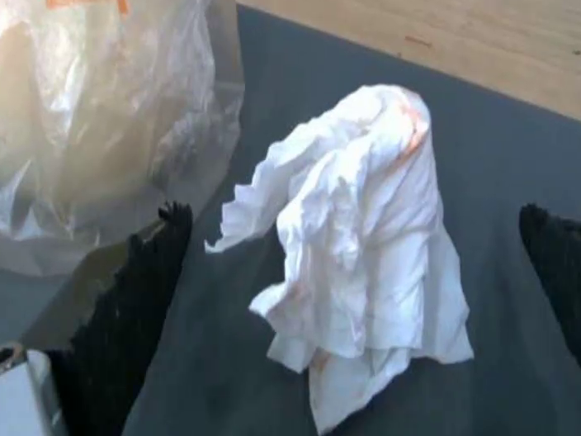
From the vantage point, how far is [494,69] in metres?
0.159

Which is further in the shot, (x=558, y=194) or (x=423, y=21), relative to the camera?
(x=423, y=21)

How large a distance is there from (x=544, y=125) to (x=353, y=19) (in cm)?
8.5

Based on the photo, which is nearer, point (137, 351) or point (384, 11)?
point (137, 351)

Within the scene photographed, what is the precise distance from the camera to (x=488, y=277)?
0.110m

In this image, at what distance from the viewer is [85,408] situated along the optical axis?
0.077 metres

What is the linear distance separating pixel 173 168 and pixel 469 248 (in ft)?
0.289

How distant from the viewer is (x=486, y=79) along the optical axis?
155 mm

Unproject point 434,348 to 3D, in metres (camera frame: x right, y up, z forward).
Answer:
(0.038, -0.026, 0.103)

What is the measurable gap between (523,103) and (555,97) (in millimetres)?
17

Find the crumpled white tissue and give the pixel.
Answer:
[362, 254]

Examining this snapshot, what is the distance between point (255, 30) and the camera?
162 mm

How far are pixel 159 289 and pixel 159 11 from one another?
54 millimetres

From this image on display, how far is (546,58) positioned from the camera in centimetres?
16.5

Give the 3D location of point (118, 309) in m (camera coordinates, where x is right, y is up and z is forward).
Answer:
(-0.036, -0.014, 0.088)

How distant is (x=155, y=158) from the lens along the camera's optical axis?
0.379 ft

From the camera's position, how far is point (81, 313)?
0.266 feet

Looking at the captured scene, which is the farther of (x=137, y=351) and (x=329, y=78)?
(x=329, y=78)
